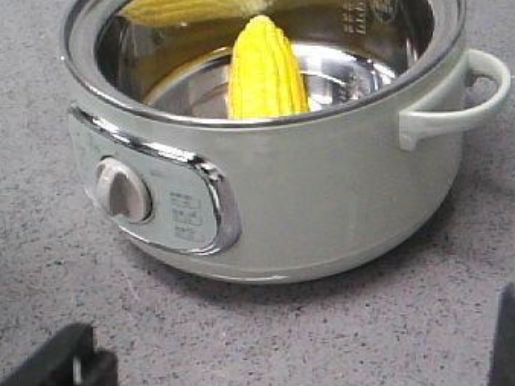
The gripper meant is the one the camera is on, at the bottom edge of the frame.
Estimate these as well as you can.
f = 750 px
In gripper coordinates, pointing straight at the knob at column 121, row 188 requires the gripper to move down.
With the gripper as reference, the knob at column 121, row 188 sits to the left.
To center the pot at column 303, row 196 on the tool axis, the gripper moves 0.6cm to the right and 7.9cm down.
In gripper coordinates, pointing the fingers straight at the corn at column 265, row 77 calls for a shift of 1.6cm to the left and 3.9cm down.
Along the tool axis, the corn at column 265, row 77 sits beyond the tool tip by 35.4cm.
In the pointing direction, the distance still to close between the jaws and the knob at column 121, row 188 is 27.5cm.
